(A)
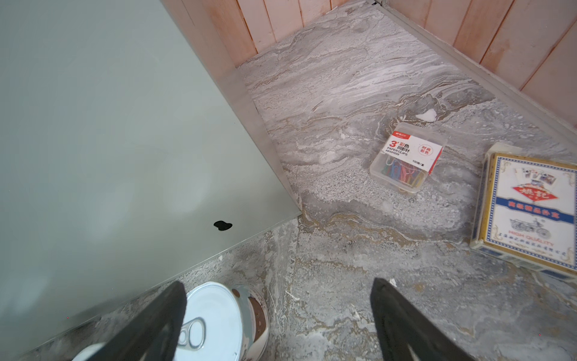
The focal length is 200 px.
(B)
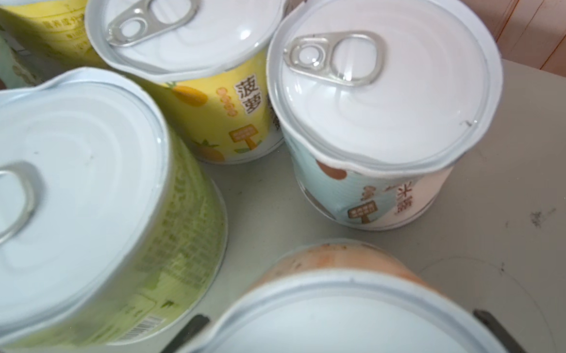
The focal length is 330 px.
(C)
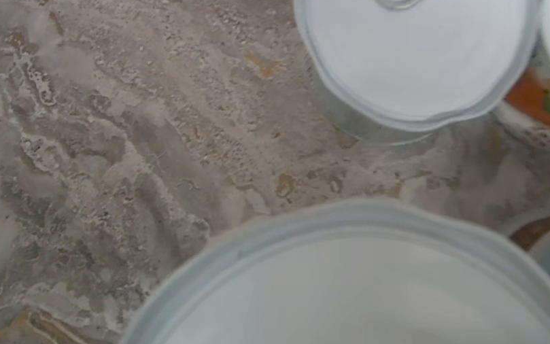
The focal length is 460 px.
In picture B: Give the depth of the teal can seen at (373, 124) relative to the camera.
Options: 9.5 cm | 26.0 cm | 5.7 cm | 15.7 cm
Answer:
9.5 cm
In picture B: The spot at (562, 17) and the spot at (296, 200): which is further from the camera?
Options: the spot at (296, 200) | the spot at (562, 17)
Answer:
the spot at (562, 17)
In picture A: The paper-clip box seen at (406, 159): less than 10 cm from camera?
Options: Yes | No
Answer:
No
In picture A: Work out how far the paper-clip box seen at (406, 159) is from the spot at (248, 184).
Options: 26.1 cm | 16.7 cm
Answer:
16.7 cm
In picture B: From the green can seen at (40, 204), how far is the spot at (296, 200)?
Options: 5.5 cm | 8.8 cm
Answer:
8.8 cm
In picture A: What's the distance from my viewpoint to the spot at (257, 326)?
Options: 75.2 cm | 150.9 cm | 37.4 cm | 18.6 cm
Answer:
18.6 cm
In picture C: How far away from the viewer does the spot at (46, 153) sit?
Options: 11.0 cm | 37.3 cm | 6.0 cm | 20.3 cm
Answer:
20.3 cm
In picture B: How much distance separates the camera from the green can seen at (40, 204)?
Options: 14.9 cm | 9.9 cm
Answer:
9.9 cm
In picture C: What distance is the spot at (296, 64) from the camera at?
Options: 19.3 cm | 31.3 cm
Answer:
19.3 cm
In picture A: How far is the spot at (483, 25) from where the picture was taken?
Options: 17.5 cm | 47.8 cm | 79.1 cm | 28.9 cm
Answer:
28.9 cm
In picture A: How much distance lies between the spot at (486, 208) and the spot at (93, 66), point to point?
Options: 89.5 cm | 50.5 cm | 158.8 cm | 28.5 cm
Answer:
28.5 cm
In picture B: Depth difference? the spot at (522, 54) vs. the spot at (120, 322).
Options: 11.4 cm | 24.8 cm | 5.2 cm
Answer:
24.8 cm
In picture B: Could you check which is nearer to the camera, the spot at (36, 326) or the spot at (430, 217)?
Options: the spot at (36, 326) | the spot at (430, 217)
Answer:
the spot at (36, 326)
